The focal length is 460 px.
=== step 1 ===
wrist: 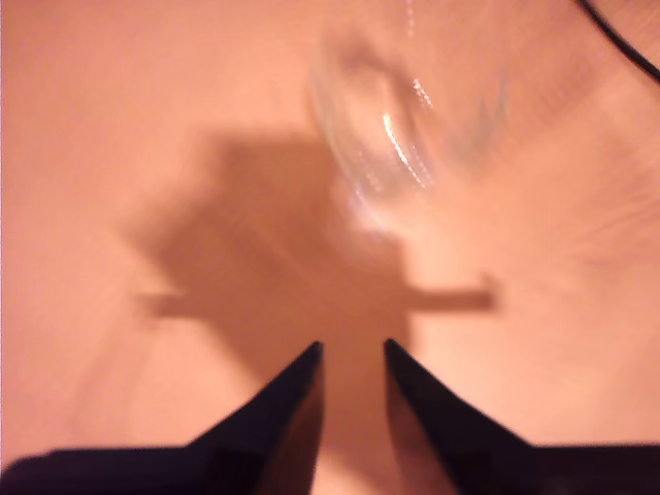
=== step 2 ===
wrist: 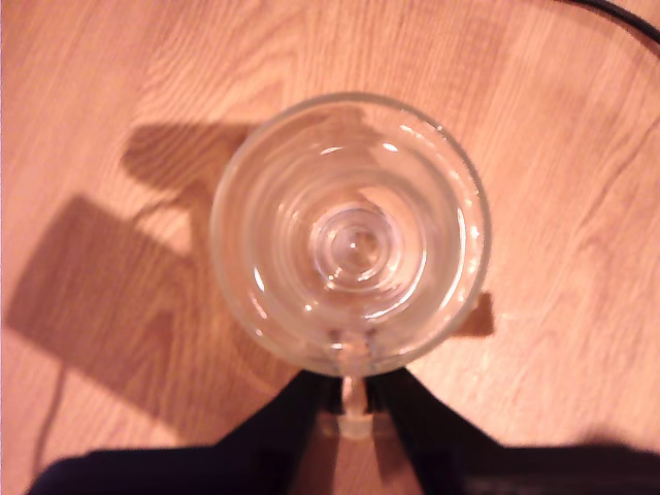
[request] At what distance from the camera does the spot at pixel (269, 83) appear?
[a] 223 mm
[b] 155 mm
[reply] [a]
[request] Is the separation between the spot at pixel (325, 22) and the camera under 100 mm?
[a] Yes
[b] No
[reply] [b]
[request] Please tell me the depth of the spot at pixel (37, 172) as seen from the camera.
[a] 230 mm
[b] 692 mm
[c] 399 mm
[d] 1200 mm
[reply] [a]
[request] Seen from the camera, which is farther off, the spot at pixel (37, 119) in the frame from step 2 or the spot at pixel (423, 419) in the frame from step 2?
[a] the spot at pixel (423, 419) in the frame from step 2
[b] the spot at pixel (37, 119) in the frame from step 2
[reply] [b]
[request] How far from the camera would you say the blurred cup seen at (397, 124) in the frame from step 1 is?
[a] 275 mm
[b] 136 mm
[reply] [a]
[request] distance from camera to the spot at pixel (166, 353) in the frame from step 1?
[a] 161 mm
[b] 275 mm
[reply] [b]
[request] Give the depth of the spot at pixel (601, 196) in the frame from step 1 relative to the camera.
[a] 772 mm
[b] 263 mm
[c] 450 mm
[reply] [b]
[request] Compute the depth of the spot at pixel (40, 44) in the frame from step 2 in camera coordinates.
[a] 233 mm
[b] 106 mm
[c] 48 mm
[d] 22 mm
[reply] [a]
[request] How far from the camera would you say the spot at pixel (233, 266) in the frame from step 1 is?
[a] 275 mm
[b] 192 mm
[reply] [a]
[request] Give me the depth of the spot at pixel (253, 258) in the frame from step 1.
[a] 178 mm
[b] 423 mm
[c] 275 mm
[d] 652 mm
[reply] [c]
